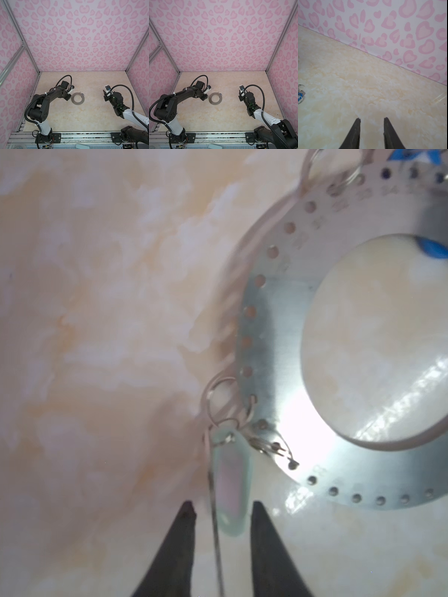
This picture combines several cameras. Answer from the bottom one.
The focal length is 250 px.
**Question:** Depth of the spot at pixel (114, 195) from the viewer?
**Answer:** Roughly 11.4 centimetres.

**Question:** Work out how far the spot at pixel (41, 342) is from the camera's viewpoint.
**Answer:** It's about 12.0 centimetres away.

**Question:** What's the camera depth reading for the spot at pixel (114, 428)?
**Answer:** Roughly 12.3 centimetres.

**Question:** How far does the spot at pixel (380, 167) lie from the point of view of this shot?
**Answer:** The camera is 11.0 centimetres from the spot at pixel (380, 167).

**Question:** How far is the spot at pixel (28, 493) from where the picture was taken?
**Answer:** The camera is 12.7 centimetres from the spot at pixel (28, 493).

